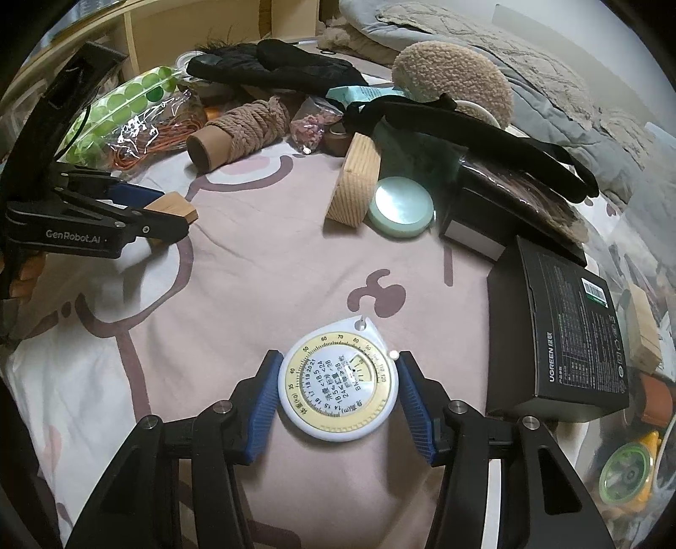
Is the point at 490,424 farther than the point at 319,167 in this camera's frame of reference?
No

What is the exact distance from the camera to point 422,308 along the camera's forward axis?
14.5 centimetres

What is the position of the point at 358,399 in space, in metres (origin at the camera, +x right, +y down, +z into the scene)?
(0.007, 0.043, 0.097)

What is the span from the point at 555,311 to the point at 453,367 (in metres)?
0.06

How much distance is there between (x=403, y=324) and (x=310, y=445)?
0.08 meters

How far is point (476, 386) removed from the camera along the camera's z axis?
0.399ft

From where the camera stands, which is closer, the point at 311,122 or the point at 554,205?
the point at 554,205

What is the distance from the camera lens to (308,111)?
0.720 ft

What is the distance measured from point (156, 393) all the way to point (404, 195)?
198 millimetres

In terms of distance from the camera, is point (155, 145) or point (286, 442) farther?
point (155, 145)

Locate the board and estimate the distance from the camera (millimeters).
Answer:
(177, 207), 148 millimeters

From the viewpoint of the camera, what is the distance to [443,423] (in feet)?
0.23

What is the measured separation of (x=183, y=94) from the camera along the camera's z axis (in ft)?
0.63

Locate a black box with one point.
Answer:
(566,330)

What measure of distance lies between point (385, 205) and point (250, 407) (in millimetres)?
147

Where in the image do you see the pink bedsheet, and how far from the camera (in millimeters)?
(262, 262), 154 millimeters

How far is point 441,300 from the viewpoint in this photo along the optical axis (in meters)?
0.15

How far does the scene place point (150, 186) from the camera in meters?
0.19

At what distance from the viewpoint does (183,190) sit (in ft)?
0.62

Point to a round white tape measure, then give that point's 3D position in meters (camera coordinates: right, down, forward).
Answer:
(338, 388), at (-0.001, 0.039, 0.100)

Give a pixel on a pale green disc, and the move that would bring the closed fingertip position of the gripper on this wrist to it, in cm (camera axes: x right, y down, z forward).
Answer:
[402, 207], offset (4.1, -9.4, 4.1)

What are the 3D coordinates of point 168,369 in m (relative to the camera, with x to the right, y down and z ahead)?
(-0.090, 0.041, 0.111)
